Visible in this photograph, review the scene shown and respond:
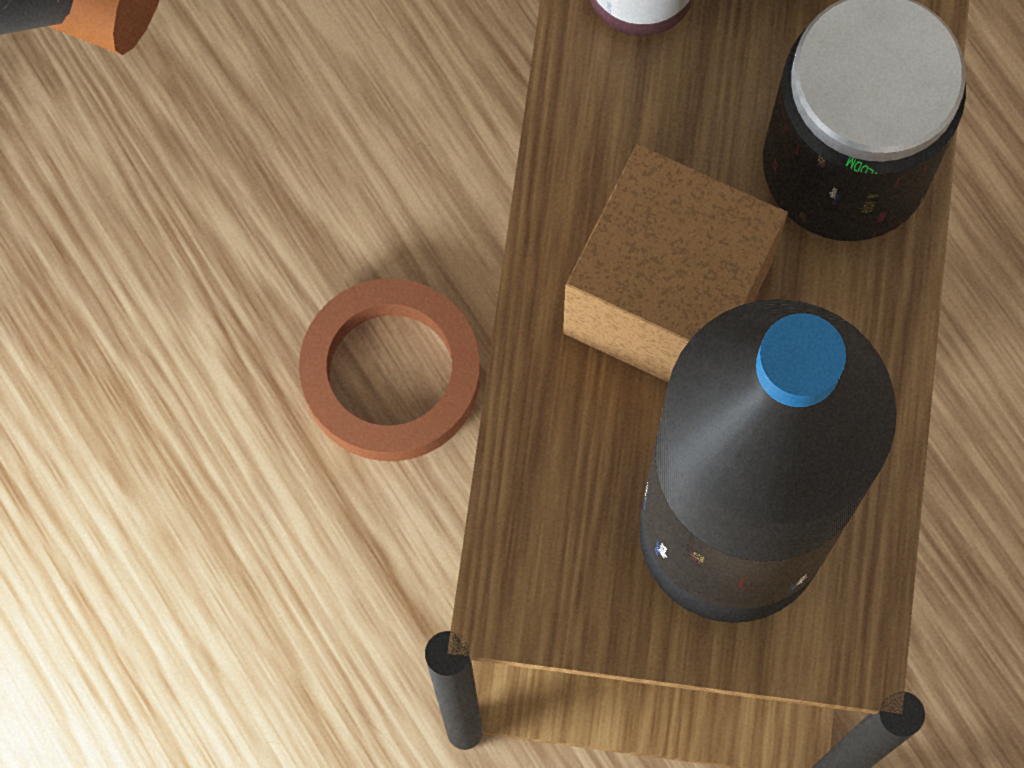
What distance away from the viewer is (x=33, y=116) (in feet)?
5.06

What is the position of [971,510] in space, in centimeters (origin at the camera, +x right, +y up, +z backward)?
(27.7, -7.6, -147.2)

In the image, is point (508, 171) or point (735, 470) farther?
point (508, 171)

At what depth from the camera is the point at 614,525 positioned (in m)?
1.16

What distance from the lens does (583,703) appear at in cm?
143.2

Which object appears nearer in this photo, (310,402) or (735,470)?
(735,470)

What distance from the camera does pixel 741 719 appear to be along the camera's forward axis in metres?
1.43

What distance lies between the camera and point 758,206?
111.0 centimetres

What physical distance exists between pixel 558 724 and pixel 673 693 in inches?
2.75

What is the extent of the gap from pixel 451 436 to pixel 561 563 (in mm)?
341

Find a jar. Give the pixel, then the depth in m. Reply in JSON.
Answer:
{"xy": [863, 117], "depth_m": 1.077}

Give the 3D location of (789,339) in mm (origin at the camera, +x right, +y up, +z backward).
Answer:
(97, 16, -855)

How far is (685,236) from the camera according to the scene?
3.632ft

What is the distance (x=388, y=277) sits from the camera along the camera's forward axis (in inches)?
59.56

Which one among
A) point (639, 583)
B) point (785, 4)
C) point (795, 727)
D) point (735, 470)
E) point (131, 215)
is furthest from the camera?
point (131, 215)

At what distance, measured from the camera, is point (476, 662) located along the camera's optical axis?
1.44 meters

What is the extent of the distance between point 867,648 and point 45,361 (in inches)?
23.43

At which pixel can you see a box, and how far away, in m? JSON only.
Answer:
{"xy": [667, 261], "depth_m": 1.104}

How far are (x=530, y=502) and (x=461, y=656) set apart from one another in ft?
0.26
